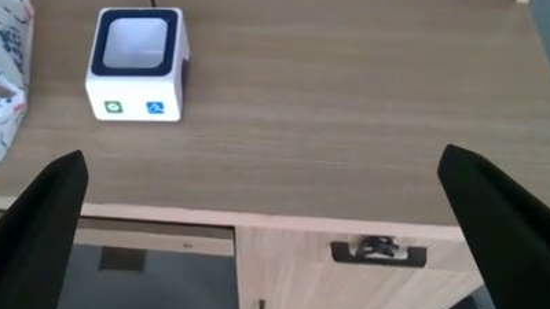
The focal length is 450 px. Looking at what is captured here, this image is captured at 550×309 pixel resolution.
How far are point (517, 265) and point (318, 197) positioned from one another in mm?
342

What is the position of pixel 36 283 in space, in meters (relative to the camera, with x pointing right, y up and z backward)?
(-0.048, -0.026, -0.085)

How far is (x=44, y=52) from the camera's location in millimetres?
520

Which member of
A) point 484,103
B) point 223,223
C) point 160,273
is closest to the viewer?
point 223,223

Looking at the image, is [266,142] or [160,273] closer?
[266,142]

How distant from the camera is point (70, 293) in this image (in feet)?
3.351

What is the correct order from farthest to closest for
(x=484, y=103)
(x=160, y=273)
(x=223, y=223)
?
1. (x=160, y=273)
2. (x=484, y=103)
3. (x=223, y=223)

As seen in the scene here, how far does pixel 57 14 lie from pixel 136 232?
0.314m

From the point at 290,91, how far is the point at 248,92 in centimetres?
4.7

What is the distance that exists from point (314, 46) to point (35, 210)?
492 mm

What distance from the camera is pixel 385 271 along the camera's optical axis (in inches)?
22.09

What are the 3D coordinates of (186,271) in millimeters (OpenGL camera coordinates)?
(-217, -286, -1069)

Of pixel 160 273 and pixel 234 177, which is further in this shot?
pixel 160 273

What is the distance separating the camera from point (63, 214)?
103mm

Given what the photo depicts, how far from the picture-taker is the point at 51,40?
21.00 inches

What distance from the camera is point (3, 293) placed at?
0.243 ft

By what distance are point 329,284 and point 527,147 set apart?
0.286 m

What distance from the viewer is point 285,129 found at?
0.479 metres

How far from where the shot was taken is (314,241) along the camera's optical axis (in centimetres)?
48.9

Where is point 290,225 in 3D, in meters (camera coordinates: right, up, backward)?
(0.014, -0.068, -0.426)

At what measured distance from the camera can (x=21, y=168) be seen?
1.390ft

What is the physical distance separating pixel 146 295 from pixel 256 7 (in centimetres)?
73.9
